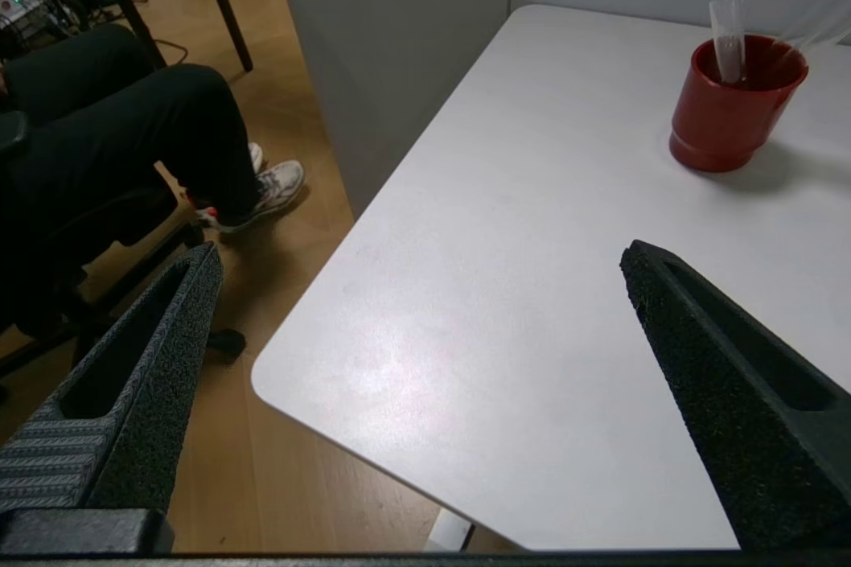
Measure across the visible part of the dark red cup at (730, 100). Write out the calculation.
Actual size ≈ 7.8 cm
Opposite edges: (687, 74), (772, 127)
Size in the image = sqrt((772 - 687)^2 + (127 - 74)^2) = 100 px
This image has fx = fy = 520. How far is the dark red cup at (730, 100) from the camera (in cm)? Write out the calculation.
Depth = focal length * actual size / size in the image = 520 * 7.8 / 100 = 40.6 cm
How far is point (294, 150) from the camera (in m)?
1.83
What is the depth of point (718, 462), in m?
0.09
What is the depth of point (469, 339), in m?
0.41
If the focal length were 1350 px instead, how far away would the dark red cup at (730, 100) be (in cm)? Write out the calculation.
Depth = focal length * actual size / size in the image = 1350 * 7.8 / 100 = 105.3 cm
